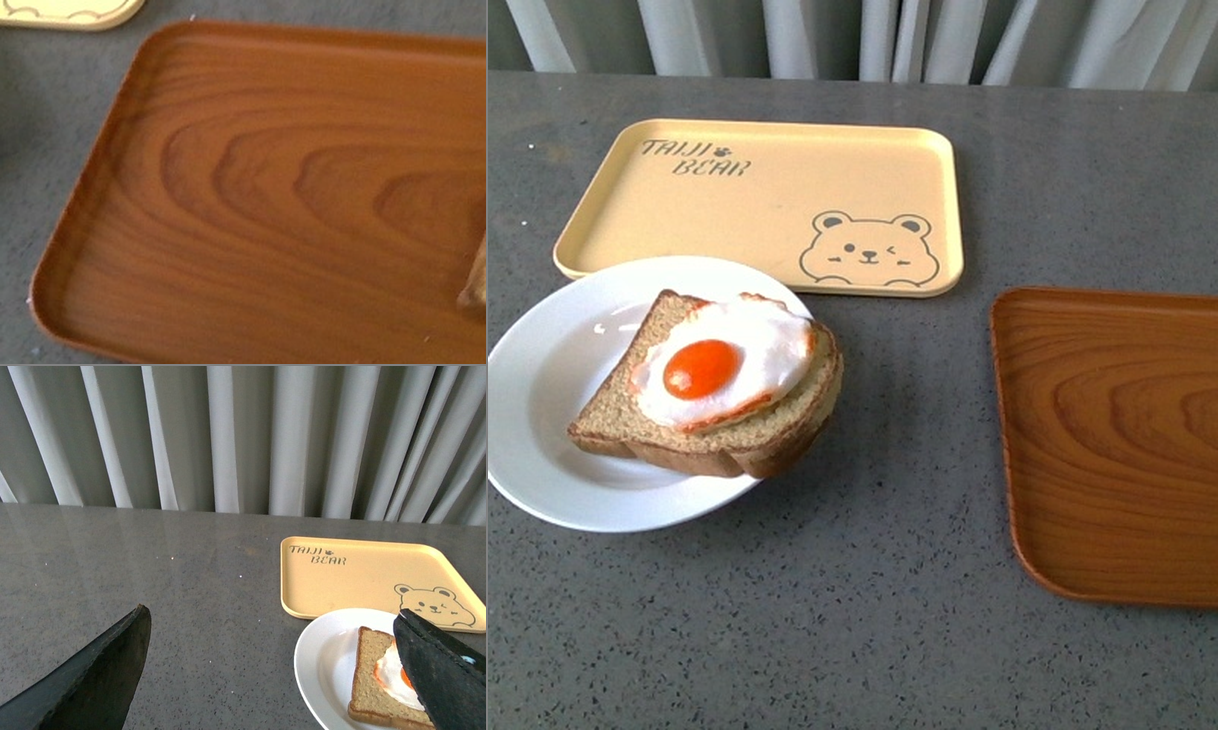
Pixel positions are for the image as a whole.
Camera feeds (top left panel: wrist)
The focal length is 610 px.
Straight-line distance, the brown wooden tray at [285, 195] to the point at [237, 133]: 0.050 m.
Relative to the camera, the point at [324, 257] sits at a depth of 0.302 m.
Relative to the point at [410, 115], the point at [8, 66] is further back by 0.072 m.
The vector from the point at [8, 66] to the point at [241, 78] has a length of 0.169 m.
